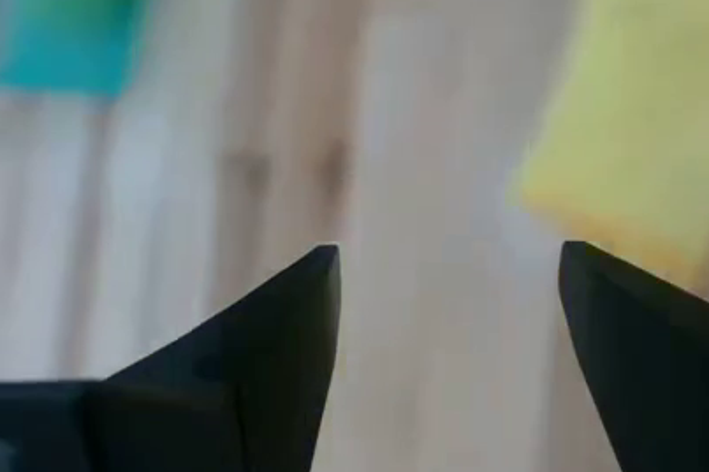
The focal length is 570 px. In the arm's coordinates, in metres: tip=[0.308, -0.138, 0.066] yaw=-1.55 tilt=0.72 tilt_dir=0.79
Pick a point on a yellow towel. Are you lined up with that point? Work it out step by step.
Yellow towel: at (664, 118)
Going straight down, the gripper lands at: (564, 261)
Gap right in the image ≈ 0.032 m
Gap up in the image ≈ 0.040 m
Image right, in the arm's axes = (cos(yaw), sin(yaw)) = (cos(-1.55), sin(-1.55)) = (0.021, -1.000)
Image up, in the arm's axes = (-sin(yaw), cos(yaw)) = (1.000, 0.021)
Move = gap right * image right + gap up * image up = 0.032 * (0.021, -1.000) + 0.040 * (1.000, 0.021) = (0.041, -0.031) m
Goal = tip + move = (0.308, -0.138) + (0.041, -0.031) = (0.349, -0.169) m
Length of the move = sqrt(0.041^2 + (-0.031)^2) = 0.051 m
Lined up (within 0.02 m)? 0.051 >= 0.02, so no
